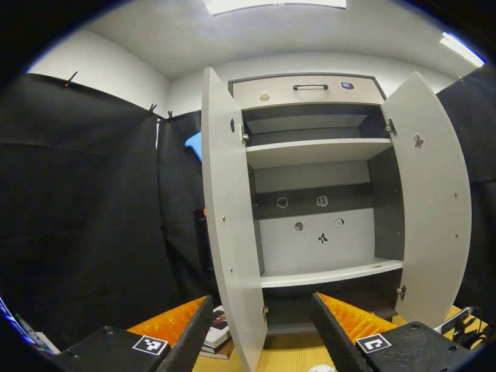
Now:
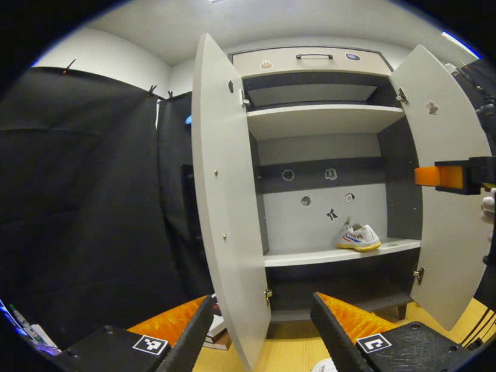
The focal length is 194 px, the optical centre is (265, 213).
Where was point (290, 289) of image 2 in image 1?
[284, 305]
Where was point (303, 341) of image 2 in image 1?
[297, 351]
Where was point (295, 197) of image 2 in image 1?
[289, 222]
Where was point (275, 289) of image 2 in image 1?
[271, 306]
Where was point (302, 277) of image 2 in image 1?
[295, 296]
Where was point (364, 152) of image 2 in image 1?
[354, 179]
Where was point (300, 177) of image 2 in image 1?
[293, 204]
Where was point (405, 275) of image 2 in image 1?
[389, 292]
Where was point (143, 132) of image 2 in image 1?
[144, 153]
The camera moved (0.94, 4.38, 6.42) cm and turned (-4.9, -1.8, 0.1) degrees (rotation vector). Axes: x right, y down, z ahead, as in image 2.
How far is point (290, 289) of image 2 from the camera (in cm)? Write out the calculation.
Same point in image 1: (284, 305)
Lens distortion: too large to triangulate
Estimated depth ≈ 65.8 cm
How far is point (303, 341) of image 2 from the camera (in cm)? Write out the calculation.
Same point in image 1: (297, 351)
Lens distortion: too large to triangulate
Estimated depth ≈ 49.3 cm
